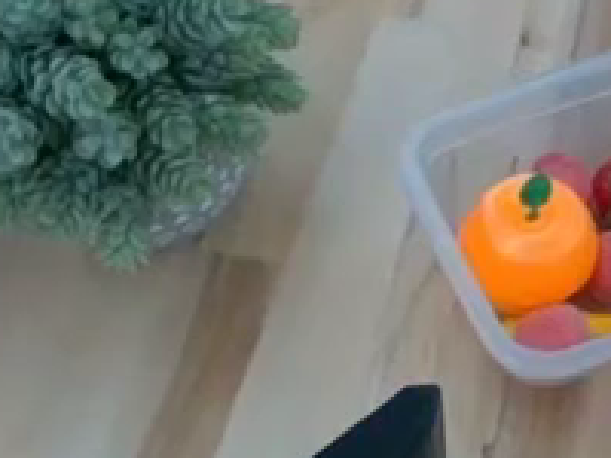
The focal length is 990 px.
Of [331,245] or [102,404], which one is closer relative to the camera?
[102,404]

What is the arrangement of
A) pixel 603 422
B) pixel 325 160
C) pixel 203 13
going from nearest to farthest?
pixel 203 13, pixel 603 422, pixel 325 160

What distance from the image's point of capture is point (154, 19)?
337mm

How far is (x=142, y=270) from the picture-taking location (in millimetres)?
424

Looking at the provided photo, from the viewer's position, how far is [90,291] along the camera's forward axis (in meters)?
0.421

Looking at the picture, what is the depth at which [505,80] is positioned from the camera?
462mm

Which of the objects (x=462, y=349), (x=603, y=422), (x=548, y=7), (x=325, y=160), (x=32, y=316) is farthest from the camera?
(x=548, y=7)

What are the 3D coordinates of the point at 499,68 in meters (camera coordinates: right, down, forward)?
(0.093, -0.077, 0.466)

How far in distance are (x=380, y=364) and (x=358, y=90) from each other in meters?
0.143

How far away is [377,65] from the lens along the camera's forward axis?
0.475 m

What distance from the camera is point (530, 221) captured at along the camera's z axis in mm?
357

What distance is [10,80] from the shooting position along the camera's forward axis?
1.074 feet

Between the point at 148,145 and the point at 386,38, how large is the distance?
0.177 m

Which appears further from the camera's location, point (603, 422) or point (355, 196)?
point (355, 196)

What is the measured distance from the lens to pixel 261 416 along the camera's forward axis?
14.99 inches

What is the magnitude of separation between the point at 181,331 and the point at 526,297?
0.453 feet

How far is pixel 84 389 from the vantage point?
1.303ft

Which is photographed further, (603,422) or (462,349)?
(462,349)

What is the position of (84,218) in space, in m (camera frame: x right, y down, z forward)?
(-0.071, -0.003, 0.349)

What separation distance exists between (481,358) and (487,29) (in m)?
0.180

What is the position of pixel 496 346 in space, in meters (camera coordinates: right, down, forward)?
(0.064, 0.040, 0.327)

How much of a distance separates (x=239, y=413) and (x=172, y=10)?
14.9cm
